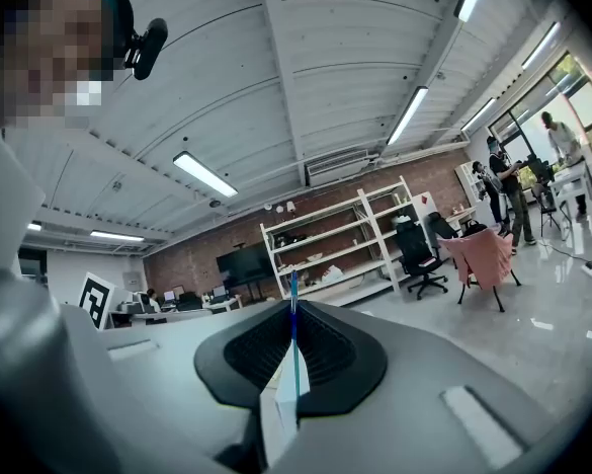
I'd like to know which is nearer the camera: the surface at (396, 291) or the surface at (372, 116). the surface at (372, 116)
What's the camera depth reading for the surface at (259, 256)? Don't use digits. three hundred fifteen centimetres
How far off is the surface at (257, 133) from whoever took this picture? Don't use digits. one hundred seventy-one centimetres
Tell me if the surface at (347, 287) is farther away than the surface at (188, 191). yes
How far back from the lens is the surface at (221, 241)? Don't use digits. three hundred sixty-one centimetres
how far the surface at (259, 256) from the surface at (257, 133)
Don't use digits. two hundred twenty-nine centimetres
